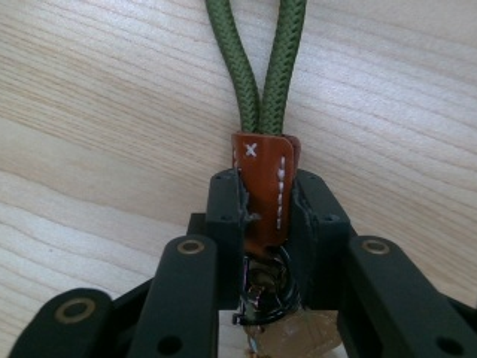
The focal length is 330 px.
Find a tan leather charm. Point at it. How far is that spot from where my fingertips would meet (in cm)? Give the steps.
Where the fingertips would meet: at (263, 197), depth ≈ 11.2 cm
Tan leather charm: at (266, 152), depth ≈ 8.3 cm
Forward = object depth - fingertip depth = 8.3 - 11.2 = -2.9 cm
Right of the fingertips ≈ -0.2 cm
Down from the fingertips ≈ -1.3 cm
Total distance = √(forward² + right² + down²) = √((-2.9)² + (-0.2)² + (-1.3)²) = 3.2 cm
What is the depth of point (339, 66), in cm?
10.5
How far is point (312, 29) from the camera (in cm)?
10.4
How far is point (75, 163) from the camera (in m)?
0.116
